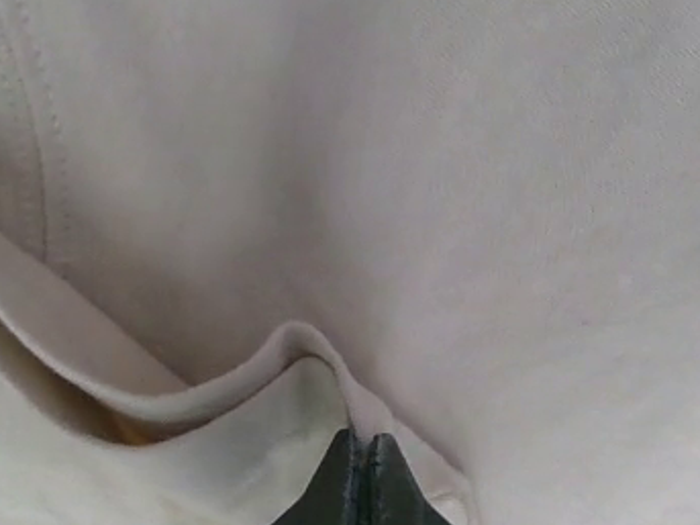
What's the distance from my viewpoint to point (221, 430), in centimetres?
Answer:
15.4 centimetres.
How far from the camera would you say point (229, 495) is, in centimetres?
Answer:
16.5 centimetres.
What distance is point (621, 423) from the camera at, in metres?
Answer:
0.178 metres.
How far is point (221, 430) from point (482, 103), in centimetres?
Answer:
7.9 centimetres.
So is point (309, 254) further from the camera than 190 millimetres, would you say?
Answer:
No.
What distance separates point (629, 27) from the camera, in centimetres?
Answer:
14.4 centimetres.
